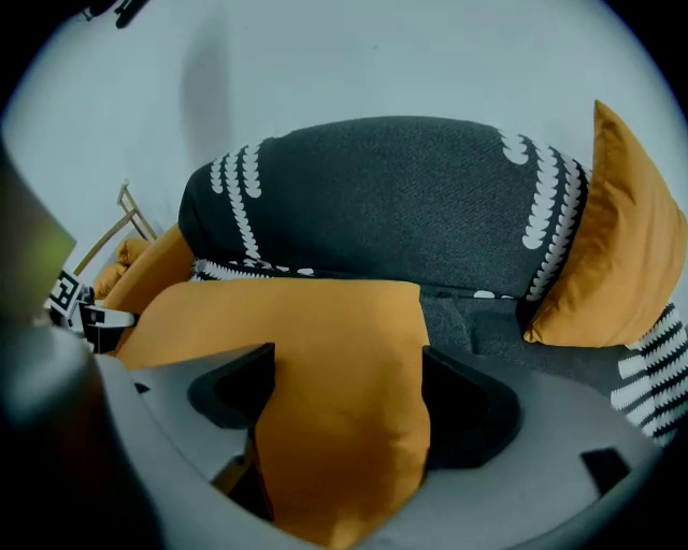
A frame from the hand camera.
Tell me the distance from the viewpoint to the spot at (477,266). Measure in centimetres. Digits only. 24.2
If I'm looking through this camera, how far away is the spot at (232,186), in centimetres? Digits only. 29.4
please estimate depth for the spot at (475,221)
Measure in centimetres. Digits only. 20.7
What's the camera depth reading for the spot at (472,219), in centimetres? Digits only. 20.7
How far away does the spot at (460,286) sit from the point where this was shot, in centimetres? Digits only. 27.4
